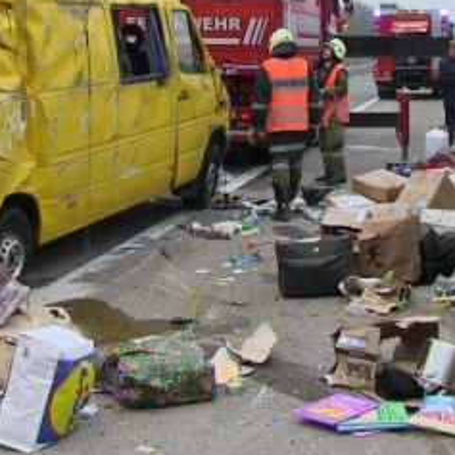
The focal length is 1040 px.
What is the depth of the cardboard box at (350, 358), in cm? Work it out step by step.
Edges: (358, 325), (358, 391)
Physical size ≈ 32.6 cm
Size in pixels = 391 - 325 = 66 px
Depth = focal length · physical size / size in pixels = 1040 · 32.6 / 66 = 513.7 cm
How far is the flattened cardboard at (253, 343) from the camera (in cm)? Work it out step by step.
Edges: (232, 353), (277, 334)
Physical size ≈ 27.1 cm
Size in pixels = √((277 - 232)² + (353 - 334)²) = 49 px
Depth = focal length · physical size / size in pixels = 1040 · 27.1 / 49 = 575.2 cm
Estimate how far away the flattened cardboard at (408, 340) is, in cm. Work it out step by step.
Edges: (377, 325), (440, 325)
Physical size ≈ 31.5 cm
Size in pixels = 440 - 377 = 63 px
Depth = focal length · physical size / size in pixels = 1040 · 31.5 / 63 = 520.0 cm
